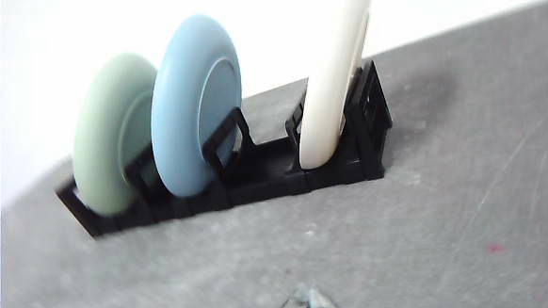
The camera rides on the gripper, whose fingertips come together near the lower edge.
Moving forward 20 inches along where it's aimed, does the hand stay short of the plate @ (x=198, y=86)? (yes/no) No.
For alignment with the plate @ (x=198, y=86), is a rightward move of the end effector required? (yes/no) No.
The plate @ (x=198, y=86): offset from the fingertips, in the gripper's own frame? Left by 4.1 inches, up by 1.7 inches and forward by 12.0 inches.
